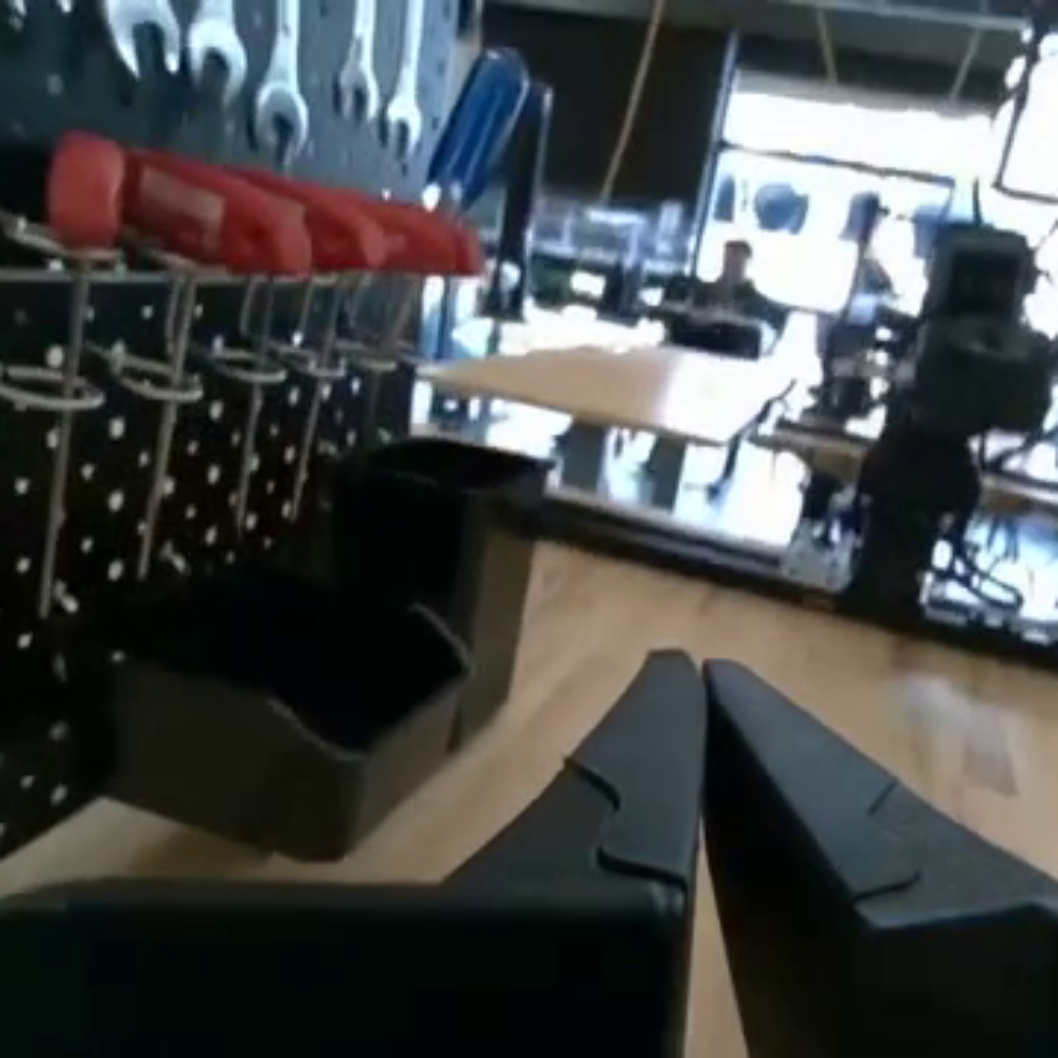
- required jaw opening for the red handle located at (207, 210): 1.1in.
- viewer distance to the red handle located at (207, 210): 11.8in.
